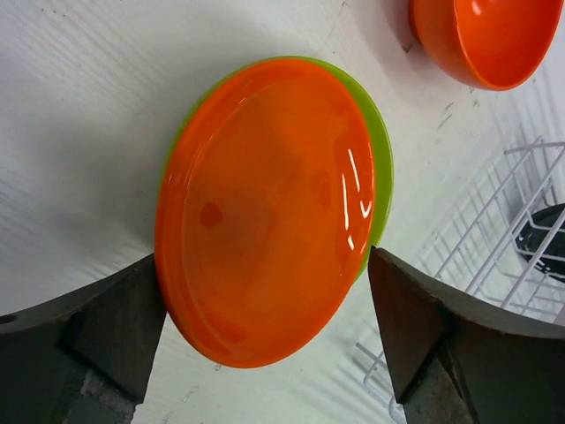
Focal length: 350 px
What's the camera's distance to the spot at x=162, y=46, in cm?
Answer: 15.9 centimeters
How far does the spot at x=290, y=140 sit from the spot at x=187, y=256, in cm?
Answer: 7.1 centimeters
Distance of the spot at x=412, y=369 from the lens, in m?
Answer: 0.103 meters
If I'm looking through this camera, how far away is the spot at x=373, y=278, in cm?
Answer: 14.5 centimeters
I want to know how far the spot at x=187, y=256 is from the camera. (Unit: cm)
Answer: 14.2 centimeters
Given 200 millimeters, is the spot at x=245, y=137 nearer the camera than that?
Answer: yes
